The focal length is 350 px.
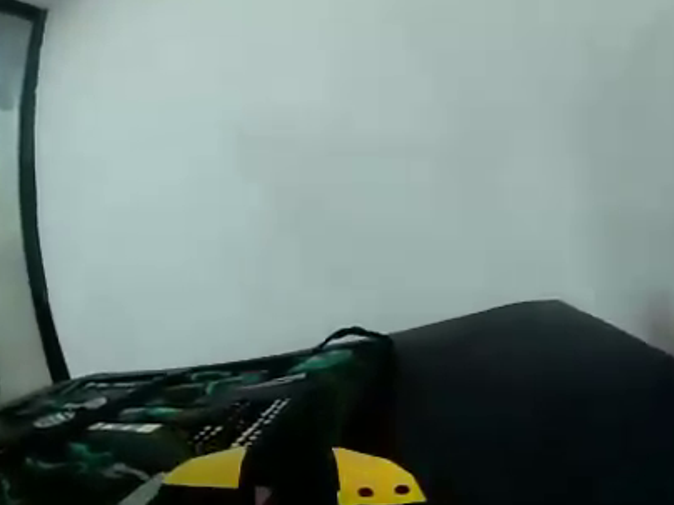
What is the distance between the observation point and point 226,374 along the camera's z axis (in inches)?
15.21

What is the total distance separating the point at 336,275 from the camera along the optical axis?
58.8cm

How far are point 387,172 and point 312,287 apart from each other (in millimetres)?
230

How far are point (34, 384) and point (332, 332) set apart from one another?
94.0cm

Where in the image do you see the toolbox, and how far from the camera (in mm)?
(182, 407), 281 mm

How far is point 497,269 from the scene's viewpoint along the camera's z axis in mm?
515

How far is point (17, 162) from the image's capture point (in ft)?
2.567

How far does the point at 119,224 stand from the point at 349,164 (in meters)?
0.548

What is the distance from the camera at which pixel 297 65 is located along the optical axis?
0.588 metres

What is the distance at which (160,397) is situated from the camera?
327 mm

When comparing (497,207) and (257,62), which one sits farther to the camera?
(257,62)

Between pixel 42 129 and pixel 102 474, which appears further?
pixel 42 129

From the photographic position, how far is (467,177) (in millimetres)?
521

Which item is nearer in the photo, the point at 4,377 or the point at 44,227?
the point at 4,377

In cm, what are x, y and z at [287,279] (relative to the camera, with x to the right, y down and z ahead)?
(-8.6, 4.6, 61.1)

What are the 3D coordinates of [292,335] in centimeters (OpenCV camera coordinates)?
(-7.8, 14.8, 61.2)

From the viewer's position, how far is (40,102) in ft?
2.663

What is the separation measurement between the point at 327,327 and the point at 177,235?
0.358 m
